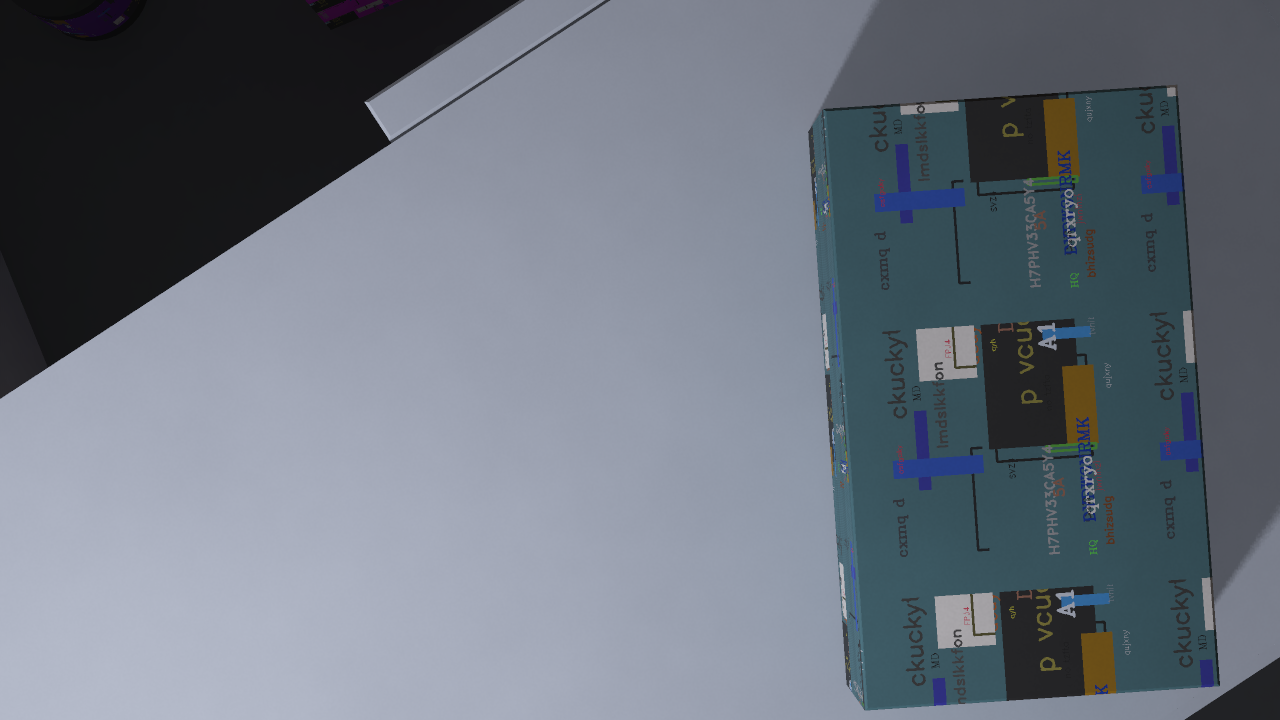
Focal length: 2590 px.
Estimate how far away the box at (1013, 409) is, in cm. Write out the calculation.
True size ≈ 16.5 cm
Edge pixels: (992, 97), (1034, 698)
Apparent size = sqrt((1034 - 992)^2 + (698 - 97)^2) = 602 px
Depth = focal length * true size / apparent size = 2590 * 16.5 / 602 = 71.0 cm
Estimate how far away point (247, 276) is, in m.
0.773
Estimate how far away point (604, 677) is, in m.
0.772
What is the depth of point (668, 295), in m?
0.773
